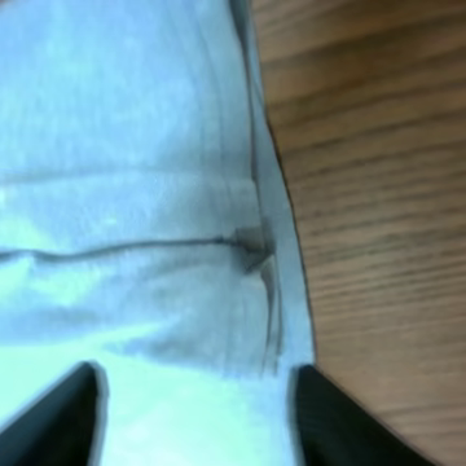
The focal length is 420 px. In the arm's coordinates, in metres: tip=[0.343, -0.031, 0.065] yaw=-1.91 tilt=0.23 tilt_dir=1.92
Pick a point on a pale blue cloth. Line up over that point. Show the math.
Pale blue cloth: at (39, 211)
Where the gripper would land: (231, 221)
Offset right in the picture ≈ -0.078 m
Offset up in the picture ≈ -0.004 m
Picture right, in the arm's axes = (cos(yaw), sin(yaw)) = (cos(-1.91), sin(-1.91)) = (-0.333, -0.943)
Picture up, in the arm's axes = (-sin(yaw), cos(yaw)) = (0.943, -0.333)
Move = offset right * picture right + offset up * picture up = -0.078 * (-0.333, -0.943) + (-0.004) * (0.943, -0.333) = (0.022, 0.075) m
New position = tip + move = (0.343, -0.031) + (0.022, 0.075) = (0.365, 0.044) m
Distance to move = sqrt(0.022^2 + 0.075^2) = 0.078 m
Lined up already (within 0.02 m)? 0.078 >= 0.02, so no
